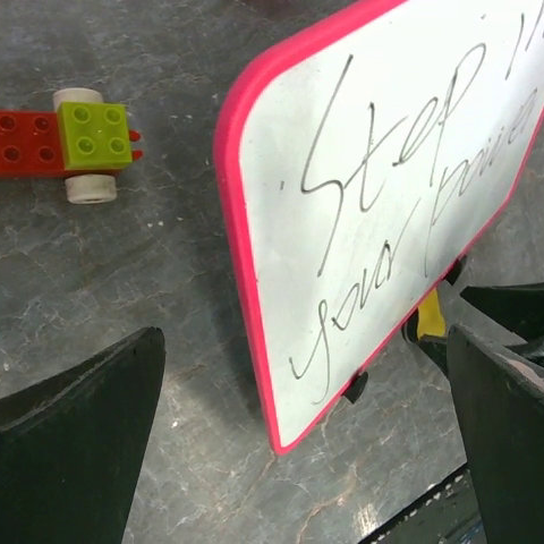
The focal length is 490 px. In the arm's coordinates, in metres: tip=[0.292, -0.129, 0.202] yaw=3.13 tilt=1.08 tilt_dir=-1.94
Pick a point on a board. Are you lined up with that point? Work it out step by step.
Board: at (389, 193)
Where the gripper would land, going straight down: (137, 325)
Gap right in the picture ~ 0.086 m
Gap up in the picture ~ 0.067 m
Picture right, in the arm's axes = (cos(yaw), sin(yaw)) = (cos(3.13), sin(3.13)) = (-1.000, 0.012)
Picture up, in the arm's axes = (-sin(yaw), cos(yaw)) = (-0.012, -1.000)
Move = gap right * picture right + gap up * picture up = 0.086 * (-1.000, 0.012) + 0.067 * (-0.012, -1.000) = (-0.087, -0.066) m
New position = tip + move = (0.292, -0.129) + (-0.087, -0.066) = (0.205, -0.195) m
Distance to move = sqrt((-0.087)**2 + (-0.066)**2) = 0.109 m
Lined up (within 0.02 m)? 0.109 >= 0.02, so no
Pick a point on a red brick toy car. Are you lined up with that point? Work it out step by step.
Red brick toy car: at (8, 141)
Where the gripper would land, going straight down: (137, 325)
Gap right in the picture ~ -0.076 m
Gap up in the picture ~ 0.095 m
Picture right, in the arm's axes = (cos(yaw), sin(yaw)) = (cos(3.13), sin(3.13)) = (-1.000, 0.012)
Picture up, in the arm's axes = (-sin(yaw), cos(yaw)) = (-0.012, -1.000)
Move = gap right * picture right + gap up * picture up = -0.076 * (-1.000, 0.012) + 0.095 * (-0.012, -1.000) = (0.075, -0.096) m
New position = tip + move = (0.292, -0.129) + (0.075, -0.096) = (0.367, -0.225) m
Distance to move = sqrt(0.075**2 + (-0.096)**2) = 0.122 m
Lined up (within 0.02 m)? 0.122 >= 0.02, so no
